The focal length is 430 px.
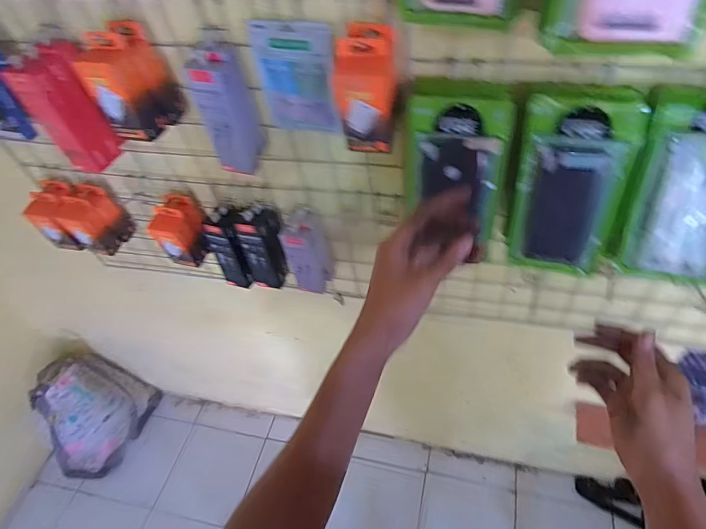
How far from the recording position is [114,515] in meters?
1.499

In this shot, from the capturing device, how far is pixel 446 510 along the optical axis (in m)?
1.365

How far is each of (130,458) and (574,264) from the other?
163.0 centimetres

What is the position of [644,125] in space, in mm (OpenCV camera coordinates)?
(301, -144, 427)

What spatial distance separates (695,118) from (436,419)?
43.52 inches

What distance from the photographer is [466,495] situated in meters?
1.390

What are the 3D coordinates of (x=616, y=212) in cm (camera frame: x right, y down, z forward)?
(30.0, -5.9, 47.1)

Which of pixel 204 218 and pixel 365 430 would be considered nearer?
pixel 204 218

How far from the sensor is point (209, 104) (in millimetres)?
542

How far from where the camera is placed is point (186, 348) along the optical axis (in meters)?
1.584

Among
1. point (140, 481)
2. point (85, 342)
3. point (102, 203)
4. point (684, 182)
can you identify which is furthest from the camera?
point (140, 481)

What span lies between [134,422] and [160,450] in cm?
13.2

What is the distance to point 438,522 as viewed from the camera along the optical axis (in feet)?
4.414

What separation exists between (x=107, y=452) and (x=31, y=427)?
25.3 centimetres

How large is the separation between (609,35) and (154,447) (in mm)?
1759

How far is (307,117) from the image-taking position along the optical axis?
590mm

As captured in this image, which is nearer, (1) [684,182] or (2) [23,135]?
(1) [684,182]

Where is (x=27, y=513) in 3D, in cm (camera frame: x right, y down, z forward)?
(-100.1, 77.2, 143.0)

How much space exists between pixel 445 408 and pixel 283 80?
1062 millimetres

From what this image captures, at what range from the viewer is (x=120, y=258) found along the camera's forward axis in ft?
3.232

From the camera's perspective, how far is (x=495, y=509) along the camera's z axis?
1.344 metres

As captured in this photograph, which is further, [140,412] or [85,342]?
[140,412]

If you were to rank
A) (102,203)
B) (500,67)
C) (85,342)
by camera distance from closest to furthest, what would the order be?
(500,67) < (102,203) < (85,342)
